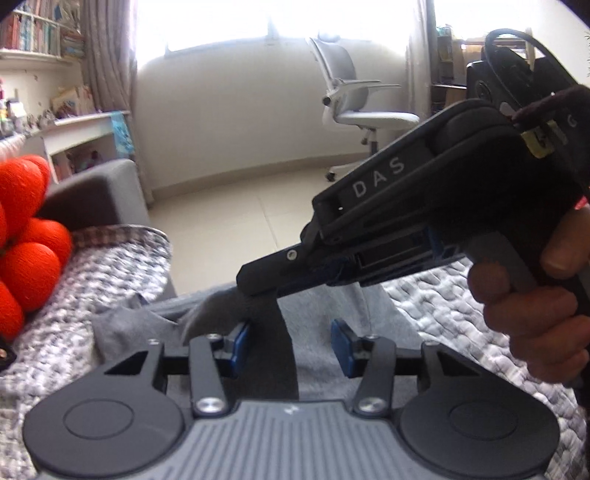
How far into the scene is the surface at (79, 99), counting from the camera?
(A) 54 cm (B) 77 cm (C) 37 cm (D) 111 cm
D
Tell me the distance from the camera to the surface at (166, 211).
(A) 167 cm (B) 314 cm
A
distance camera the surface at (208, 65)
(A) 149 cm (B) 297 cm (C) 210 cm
A
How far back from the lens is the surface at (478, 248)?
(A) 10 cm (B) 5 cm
A
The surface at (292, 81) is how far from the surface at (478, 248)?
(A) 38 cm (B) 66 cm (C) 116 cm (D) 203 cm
D
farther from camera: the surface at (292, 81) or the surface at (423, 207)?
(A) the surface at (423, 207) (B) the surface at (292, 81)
B
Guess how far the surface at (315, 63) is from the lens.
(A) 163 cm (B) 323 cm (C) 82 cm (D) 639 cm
A
